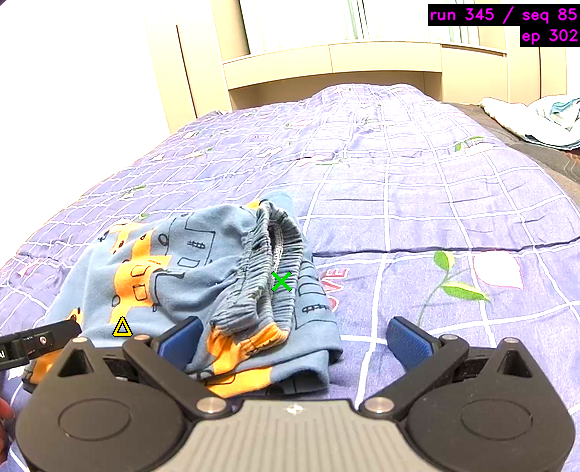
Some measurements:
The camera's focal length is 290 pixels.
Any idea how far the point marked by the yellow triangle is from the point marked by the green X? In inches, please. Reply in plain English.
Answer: The distance separating the point marked by the yellow triangle and the point marked by the green X is roughly 4 in.
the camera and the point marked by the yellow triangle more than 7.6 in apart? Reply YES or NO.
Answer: NO
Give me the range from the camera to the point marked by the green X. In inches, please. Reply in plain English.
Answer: The estimated depth of the point marked by the green X from the camera is 6 in.
